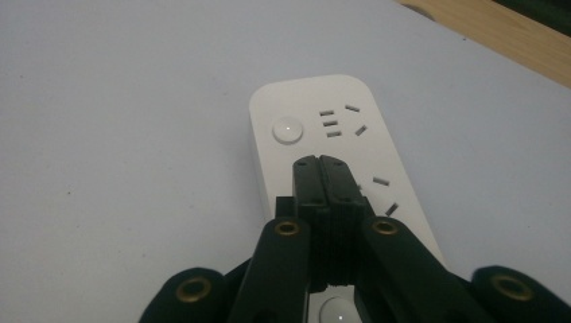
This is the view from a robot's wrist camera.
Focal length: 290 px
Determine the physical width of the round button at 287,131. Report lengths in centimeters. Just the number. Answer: 1.4
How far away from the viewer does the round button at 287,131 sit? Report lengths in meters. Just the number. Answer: 0.141
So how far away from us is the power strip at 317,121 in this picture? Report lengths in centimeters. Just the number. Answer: 14.6
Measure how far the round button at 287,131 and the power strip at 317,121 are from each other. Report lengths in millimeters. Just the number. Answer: 17
